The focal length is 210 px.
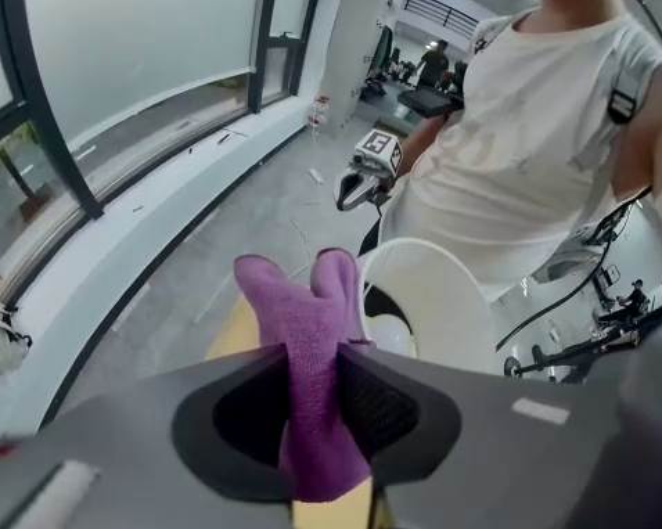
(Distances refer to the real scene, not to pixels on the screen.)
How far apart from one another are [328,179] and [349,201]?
68.67 inches

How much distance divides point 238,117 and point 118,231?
56.35 inches

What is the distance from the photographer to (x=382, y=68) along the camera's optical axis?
9.534 ft

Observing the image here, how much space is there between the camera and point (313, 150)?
220.0 cm

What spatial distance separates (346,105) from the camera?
2.27 m

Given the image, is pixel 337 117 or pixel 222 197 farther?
pixel 337 117

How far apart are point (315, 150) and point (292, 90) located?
93.8 centimetres

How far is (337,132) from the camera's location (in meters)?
2.48

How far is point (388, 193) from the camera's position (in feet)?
1.52

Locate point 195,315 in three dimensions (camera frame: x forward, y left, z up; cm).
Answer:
(103.4, 75.2, -30.3)

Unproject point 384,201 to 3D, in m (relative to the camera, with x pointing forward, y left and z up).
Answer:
(0.490, -0.132, 0.152)

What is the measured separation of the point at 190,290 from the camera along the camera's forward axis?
3.561 ft

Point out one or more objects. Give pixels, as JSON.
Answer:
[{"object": "shade", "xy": [435, 297]}, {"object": "cloth", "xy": [312, 359]}]

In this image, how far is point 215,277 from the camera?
117.5cm

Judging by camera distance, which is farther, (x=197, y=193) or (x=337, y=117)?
(x=337, y=117)

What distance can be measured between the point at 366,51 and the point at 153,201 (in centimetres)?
285.4

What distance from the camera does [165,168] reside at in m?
0.99

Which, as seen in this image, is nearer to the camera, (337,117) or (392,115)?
(337,117)
